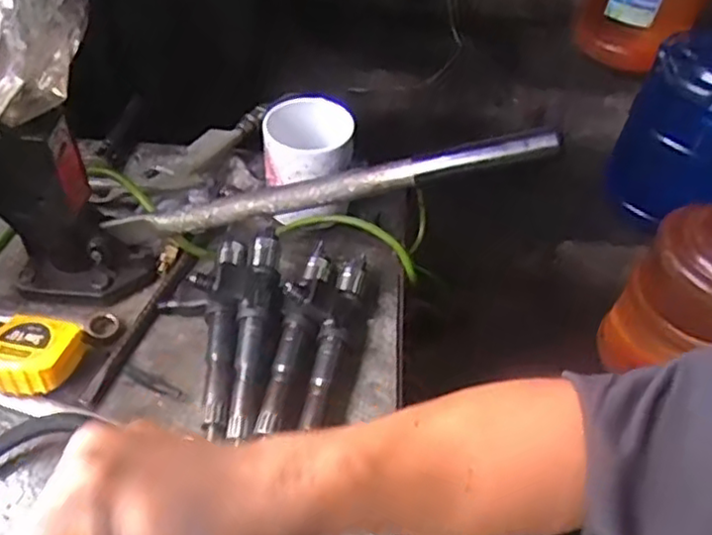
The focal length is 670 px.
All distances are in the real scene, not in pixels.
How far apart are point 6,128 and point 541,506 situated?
0.422 meters

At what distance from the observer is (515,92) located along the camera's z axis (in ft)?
4.997

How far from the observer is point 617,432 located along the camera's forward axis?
31.4cm

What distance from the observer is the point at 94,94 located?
4.991 feet

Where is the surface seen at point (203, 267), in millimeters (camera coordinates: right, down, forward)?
(-137, 0, 591)

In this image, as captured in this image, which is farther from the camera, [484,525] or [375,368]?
[375,368]

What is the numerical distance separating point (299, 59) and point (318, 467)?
1298 mm

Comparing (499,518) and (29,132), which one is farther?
(29,132)

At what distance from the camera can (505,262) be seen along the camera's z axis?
141.3 cm

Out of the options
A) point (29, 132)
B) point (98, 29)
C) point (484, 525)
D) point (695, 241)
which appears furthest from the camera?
point (98, 29)

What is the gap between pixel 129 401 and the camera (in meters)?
0.504

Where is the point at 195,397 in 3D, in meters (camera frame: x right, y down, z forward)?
(-0.123, 0.100, 0.507)

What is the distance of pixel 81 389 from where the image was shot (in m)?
0.511

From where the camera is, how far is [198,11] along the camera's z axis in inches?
55.39

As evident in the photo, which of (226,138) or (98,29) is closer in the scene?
(226,138)

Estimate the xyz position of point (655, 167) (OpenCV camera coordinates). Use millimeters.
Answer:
(612, -204, 1385)

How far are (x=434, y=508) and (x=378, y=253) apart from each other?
0.349 m

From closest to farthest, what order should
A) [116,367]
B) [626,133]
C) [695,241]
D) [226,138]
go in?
1. [116,367]
2. [226,138]
3. [695,241]
4. [626,133]

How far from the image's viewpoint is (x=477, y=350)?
4.836 ft

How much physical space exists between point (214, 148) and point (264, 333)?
0.241m

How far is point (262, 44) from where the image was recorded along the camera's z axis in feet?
4.751

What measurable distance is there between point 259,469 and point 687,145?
1.307 meters

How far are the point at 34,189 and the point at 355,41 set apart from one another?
3.389ft
